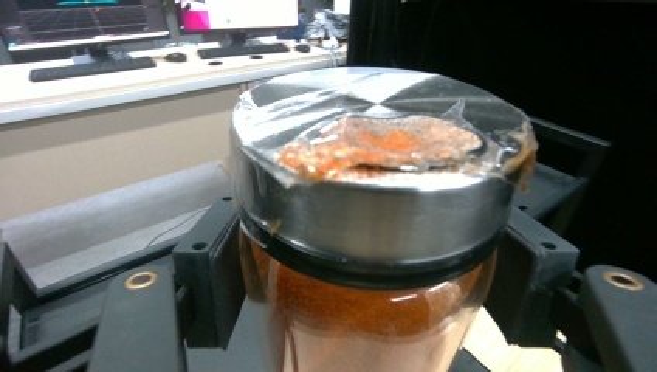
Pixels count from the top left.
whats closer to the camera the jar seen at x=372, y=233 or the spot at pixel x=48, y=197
jar seen at x=372, y=233
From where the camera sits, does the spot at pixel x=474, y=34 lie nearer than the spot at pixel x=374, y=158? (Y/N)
N
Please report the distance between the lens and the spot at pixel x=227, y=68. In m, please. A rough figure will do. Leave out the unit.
1.5
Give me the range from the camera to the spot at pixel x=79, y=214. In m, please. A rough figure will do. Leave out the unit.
1.7
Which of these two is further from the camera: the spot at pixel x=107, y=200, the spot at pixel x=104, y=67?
spot at pixel x=107, y=200
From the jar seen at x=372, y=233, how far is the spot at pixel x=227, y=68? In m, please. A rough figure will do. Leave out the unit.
1.6
